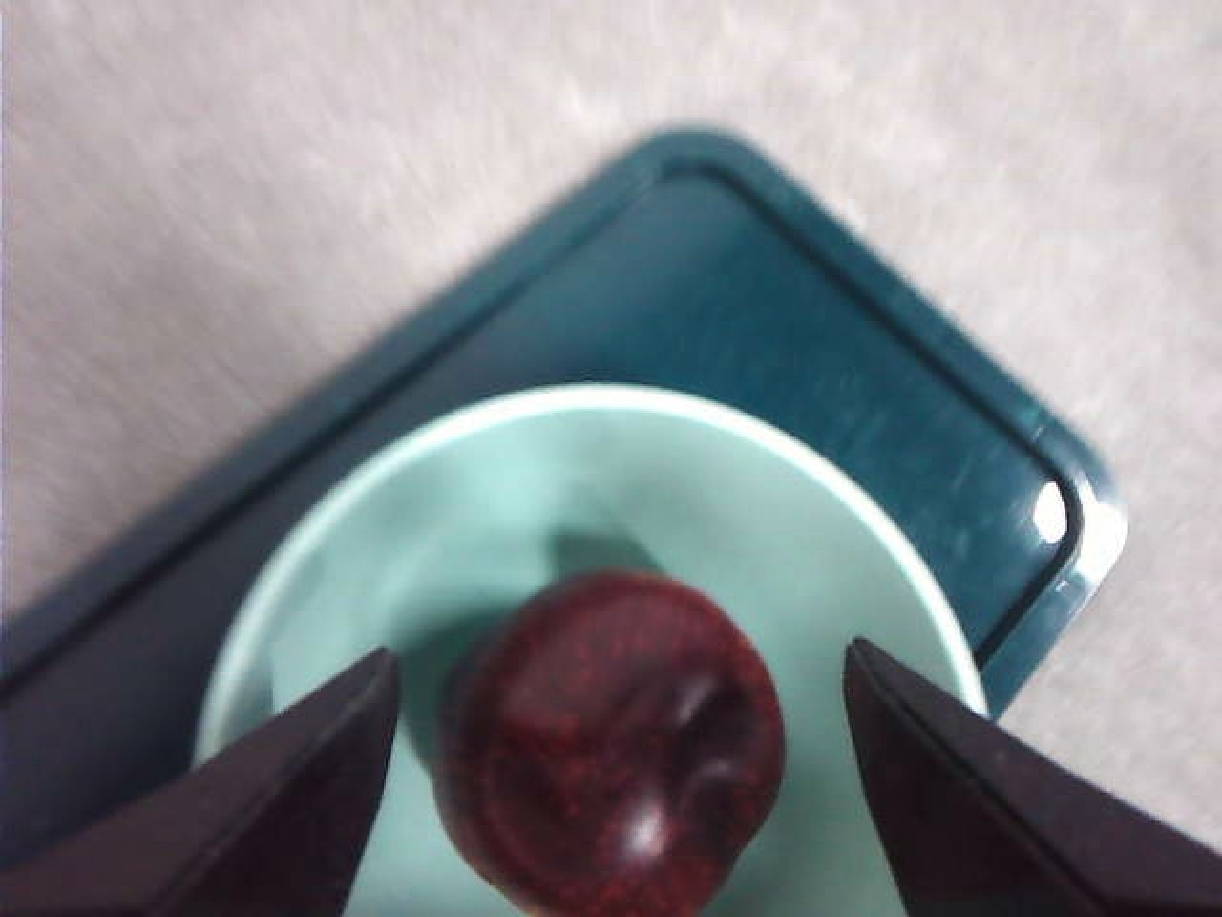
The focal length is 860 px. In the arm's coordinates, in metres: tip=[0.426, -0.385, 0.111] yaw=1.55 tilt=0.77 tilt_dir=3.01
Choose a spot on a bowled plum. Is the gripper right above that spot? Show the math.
Bowled plum: pixel (611, 742)
Going straight down, the gripper lands at: (621, 685)
Offset right in the picture ≈ -0.002 m
Offset up in the picture ≈ -0.009 m
Picture right, in the arm's axes = (cos(yaw), sin(yaw)) = (cos(1.55), sin(1.55)) = (0.021, 1.000)
Picture up, in the arm's axes = (-sin(yaw), cos(yaw)) = (-1.000, 0.021)
Move = offset right × picture right + offset up × picture up = -0.002 × (0.021, 1.000) + (-0.009) × (-1.000, 0.021) = (0.009, -0.002) m
New position = tip + move = (0.426, -0.385) + (0.009, -0.002) = (0.435, -0.387) m
Distance to move = √(0.009² + (-0.002)²) = 0.009 m
Lined up (within 0.02 m)? 0.009 < 0.02, so yes
